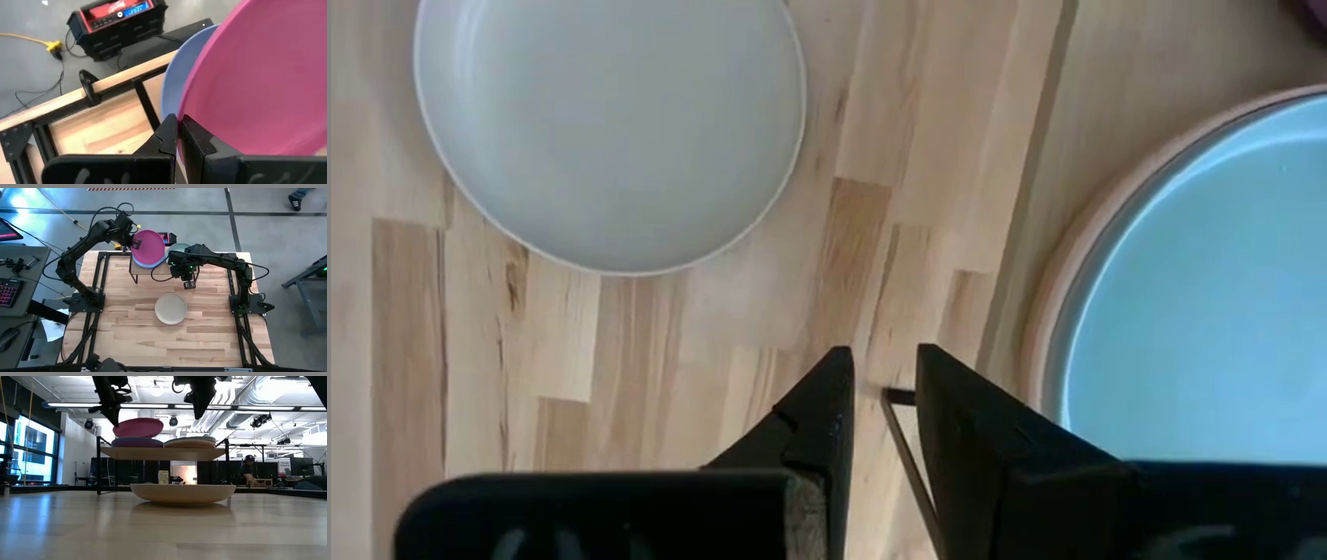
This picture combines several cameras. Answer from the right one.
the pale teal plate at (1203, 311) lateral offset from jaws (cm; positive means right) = 12.1
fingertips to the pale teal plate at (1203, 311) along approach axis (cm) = 7.0
